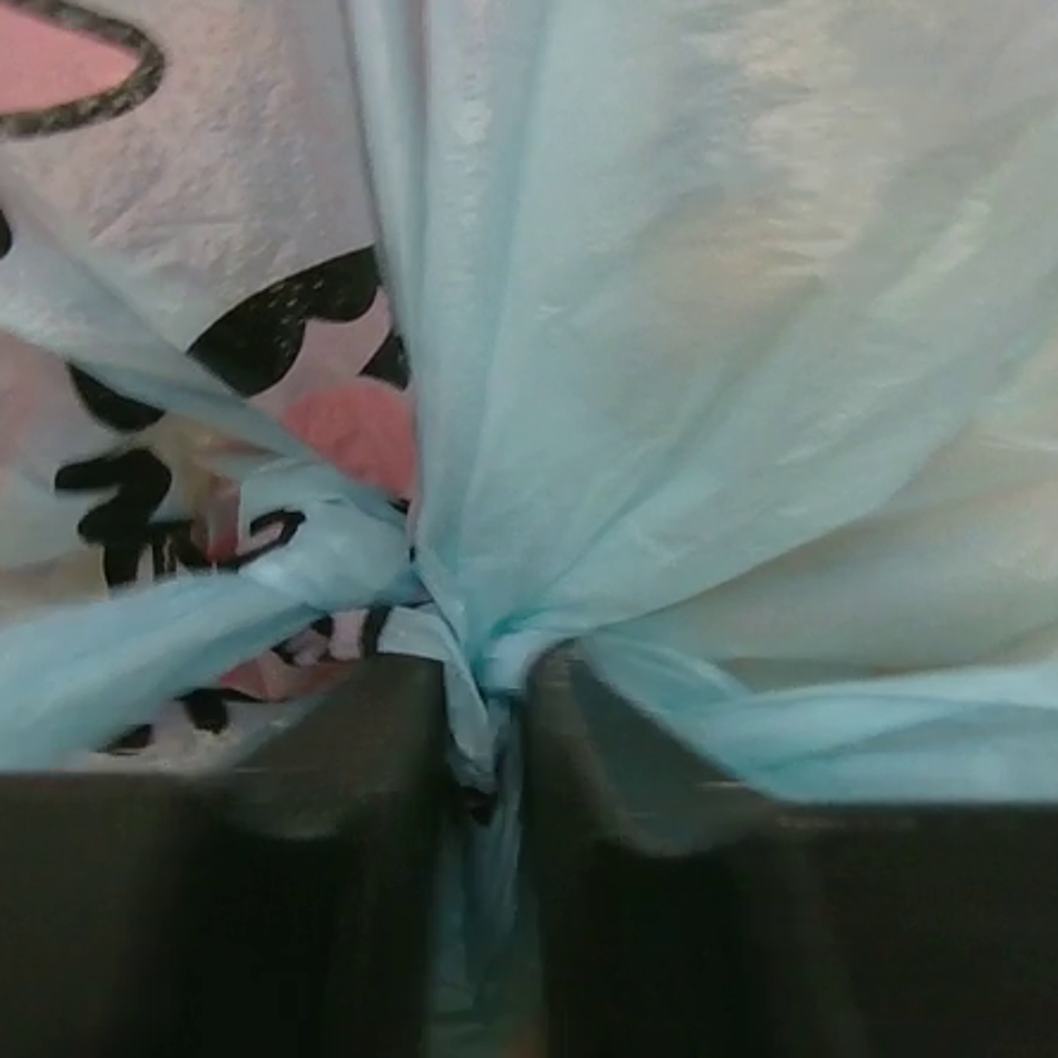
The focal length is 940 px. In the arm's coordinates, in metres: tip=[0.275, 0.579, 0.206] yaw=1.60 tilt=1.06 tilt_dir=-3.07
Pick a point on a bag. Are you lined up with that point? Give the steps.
Bag: at (806, 246)
Spot straight below the gripper: (479, 613)
Gap right in the picture ≈ 0.042 m
Gap up in the picture ≈ 0.041 m
Picture right, in the arm's axes = (cos(yaw), sin(yaw)) = (cos(1.60), sin(1.60)) = (-0.029, 1.000)
Picture up, in the arm's axes = (-sin(yaw), cos(yaw)) = (-1.000, -0.029)
Move = gap right × picture right + gap up × picture up = 0.042 × (-0.029, 1.000) + 0.041 × (-1.000, -0.029) = (-0.042, 0.041) m
New position = tip + move = (0.275, 0.579) + (-0.042, 0.041) = (0.233, 0.620) m
Length of the move = √((-0.042)² + 0.041²) = 0.059 m
Lined up (within 0.02 m)? 0.059 ≥ 0.02, so no
